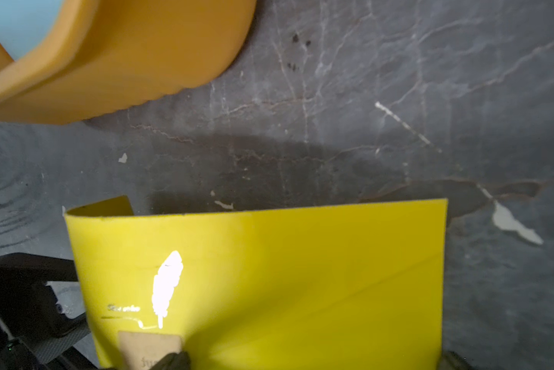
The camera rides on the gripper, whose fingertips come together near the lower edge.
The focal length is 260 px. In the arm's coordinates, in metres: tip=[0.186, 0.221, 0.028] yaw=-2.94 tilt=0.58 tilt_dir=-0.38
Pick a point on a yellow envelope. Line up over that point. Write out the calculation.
Yellow envelope: at (300, 303)
Spot straight below the gripper: (314, 365)
Error right in the picture ~ -0.006 m
Error up in the picture ~ 0.023 m
Picture right, in the arm's axes = (cos(yaw), sin(yaw)) = (cos(-2.94), sin(-2.94)) = (-0.980, -0.200)
Picture up, in the arm's axes = (-sin(yaw), cos(yaw)) = (0.200, -0.980)
Move = error right * picture right + error up * picture up = -0.006 * (-0.980, -0.200) + 0.023 * (0.200, -0.980) = (0.010, -0.021) m
Goal = tip + move = (0.186, 0.221) + (0.010, -0.021) = (0.196, 0.200) m
Length of the move = sqrt(0.010**2 + (-0.021)**2) = 0.023 m
Lined up before the move (within 0.02 m)? 0.023 >= 0.02, so no
